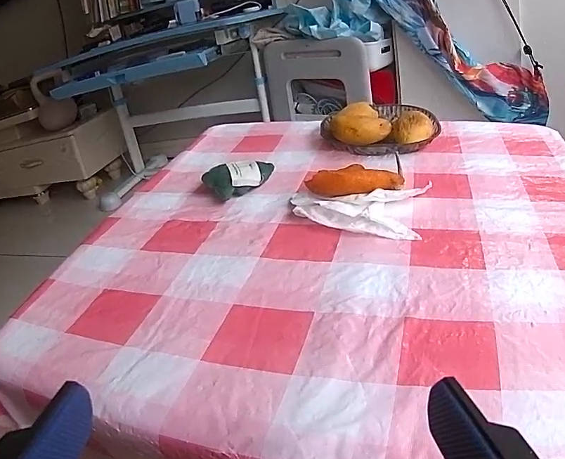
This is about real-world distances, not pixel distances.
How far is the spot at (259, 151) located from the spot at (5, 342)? ~14.3 inches
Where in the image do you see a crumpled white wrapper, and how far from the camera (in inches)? (357, 214), 14.3 inches
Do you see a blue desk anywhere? Yes
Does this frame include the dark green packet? Yes
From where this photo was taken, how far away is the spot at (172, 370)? Close to 9.3 inches.
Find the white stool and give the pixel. (316, 72)
